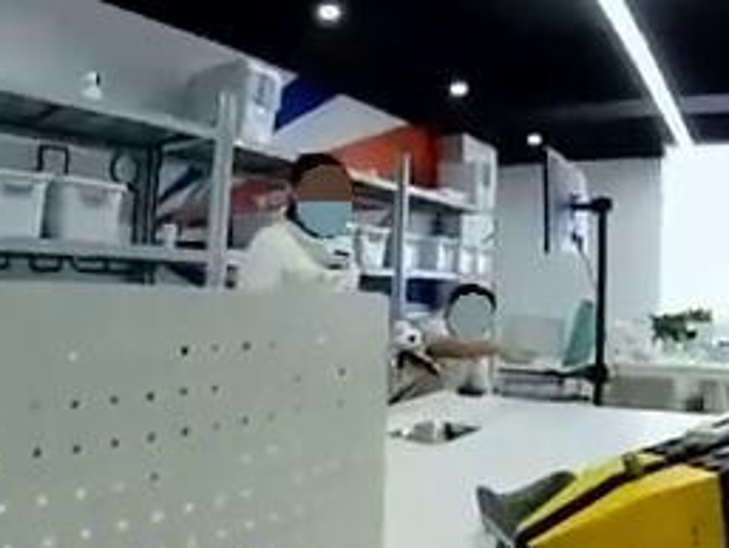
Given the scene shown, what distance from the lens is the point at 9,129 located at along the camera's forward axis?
2330 millimetres

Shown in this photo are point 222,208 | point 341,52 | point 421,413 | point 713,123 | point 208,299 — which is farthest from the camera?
point 713,123

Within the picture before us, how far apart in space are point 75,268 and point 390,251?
6.584 feet

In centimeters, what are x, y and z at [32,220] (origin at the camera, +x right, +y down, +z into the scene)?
(-123.5, -20.2, 197.5)

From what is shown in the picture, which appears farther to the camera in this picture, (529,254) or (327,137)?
(529,254)

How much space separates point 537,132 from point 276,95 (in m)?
3.006

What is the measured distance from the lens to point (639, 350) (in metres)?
3.365

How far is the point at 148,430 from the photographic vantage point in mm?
333

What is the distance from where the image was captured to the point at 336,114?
4.343m

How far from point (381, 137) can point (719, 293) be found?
10.836 ft

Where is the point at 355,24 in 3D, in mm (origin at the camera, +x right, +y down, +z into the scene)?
(-86, -1695, 3841)

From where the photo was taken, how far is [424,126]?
5152mm

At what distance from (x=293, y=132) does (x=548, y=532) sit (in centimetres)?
400.8

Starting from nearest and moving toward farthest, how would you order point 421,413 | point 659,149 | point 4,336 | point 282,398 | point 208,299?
point 4,336 → point 208,299 → point 282,398 → point 421,413 → point 659,149

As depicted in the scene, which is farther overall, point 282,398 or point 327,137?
point 327,137

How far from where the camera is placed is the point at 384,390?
52.9 cm

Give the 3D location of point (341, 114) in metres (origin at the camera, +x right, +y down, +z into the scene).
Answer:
(-0.183, -1.185, 4.387)

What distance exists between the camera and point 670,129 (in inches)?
179.50

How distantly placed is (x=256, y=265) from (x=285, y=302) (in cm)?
133.4

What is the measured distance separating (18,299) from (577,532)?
0.896ft

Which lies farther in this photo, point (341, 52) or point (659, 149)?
point (659, 149)

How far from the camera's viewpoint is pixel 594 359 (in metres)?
2.082

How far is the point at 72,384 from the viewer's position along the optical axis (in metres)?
0.294
